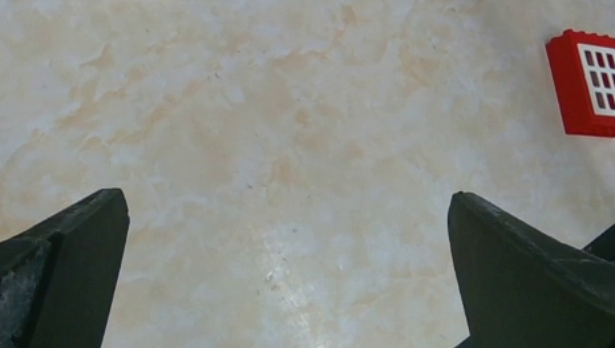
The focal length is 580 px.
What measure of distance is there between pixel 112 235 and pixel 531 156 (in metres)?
0.47

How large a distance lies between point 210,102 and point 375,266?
0.17 metres

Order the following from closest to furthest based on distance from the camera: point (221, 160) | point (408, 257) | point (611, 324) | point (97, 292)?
1. point (611, 324)
2. point (97, 292)
3. point (221, 160)
4. point (408, 257)

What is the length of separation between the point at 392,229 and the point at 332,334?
0.09 metres

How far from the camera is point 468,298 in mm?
137

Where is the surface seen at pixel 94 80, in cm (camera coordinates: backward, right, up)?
(-39.3, -15.0, 6.6)

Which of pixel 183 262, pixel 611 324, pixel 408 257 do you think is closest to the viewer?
pixel 611 324

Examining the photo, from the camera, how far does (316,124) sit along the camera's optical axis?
0.45 meters

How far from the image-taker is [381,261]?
444 mm

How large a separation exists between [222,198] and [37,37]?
0.561ft

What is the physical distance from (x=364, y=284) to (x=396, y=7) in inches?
9.91

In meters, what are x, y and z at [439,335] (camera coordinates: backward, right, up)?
(-0.446, 0.098, -0.121)

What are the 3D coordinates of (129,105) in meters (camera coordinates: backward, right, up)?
(-0.398, -0.126, 0.049)

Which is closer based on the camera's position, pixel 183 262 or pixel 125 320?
pixel 125 320

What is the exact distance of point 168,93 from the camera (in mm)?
412

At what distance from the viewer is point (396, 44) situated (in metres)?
0.51

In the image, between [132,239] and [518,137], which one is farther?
[518,137]

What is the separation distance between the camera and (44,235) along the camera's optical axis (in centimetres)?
10.6

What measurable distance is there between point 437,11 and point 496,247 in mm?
460

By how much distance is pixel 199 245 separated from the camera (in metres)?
0.39

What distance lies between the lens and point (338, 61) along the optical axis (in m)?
0.48

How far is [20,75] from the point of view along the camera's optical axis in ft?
1.23

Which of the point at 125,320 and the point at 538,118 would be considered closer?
the point at 125,320
